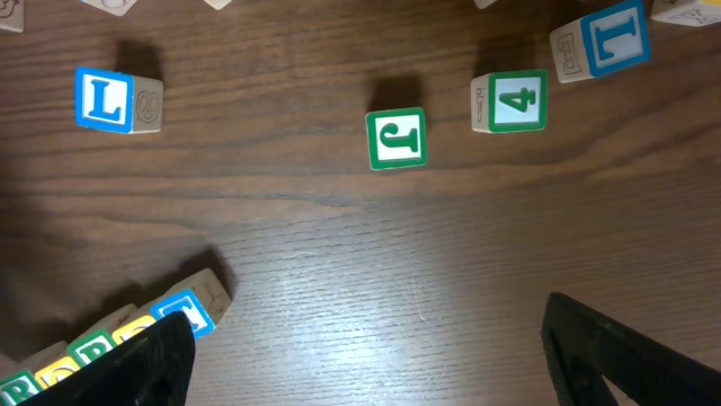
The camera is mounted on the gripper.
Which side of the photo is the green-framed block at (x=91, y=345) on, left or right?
Left.
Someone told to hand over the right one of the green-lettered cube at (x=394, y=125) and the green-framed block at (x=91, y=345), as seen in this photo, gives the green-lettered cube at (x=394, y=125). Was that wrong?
No.
